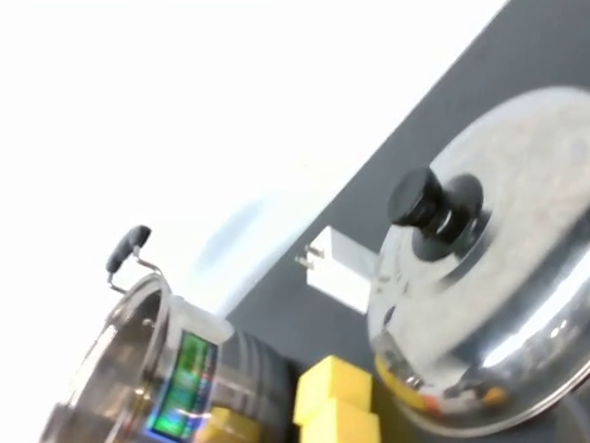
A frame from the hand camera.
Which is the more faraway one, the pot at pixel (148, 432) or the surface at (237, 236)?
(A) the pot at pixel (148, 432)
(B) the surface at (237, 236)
B
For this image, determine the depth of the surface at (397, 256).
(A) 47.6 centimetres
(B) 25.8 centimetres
A
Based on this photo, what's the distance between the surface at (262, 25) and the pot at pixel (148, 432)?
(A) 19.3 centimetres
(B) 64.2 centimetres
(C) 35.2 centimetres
C
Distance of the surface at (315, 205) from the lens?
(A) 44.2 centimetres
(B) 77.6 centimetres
B
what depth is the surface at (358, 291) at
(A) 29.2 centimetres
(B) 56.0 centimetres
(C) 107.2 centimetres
B
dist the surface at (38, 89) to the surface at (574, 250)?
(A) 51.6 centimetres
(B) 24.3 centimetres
A
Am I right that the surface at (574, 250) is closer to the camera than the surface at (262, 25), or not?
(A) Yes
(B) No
A
